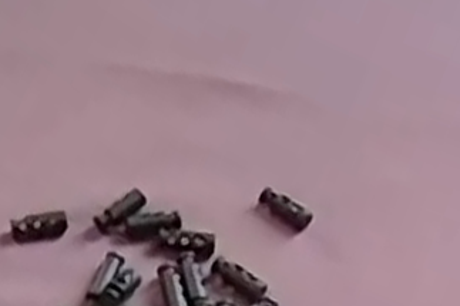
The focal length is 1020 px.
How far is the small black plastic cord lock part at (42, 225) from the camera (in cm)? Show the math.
Edge pixels: (9, 230), (67, 223)
Physical size ≈ 2.5 cm
Size in pixels = √((67 - 9)² + (230 - 223)²) = 58 px
Distance from the camera = focal length · physical size / size in pixels = 1020 · 2.5 / 58 = 44.0 cm
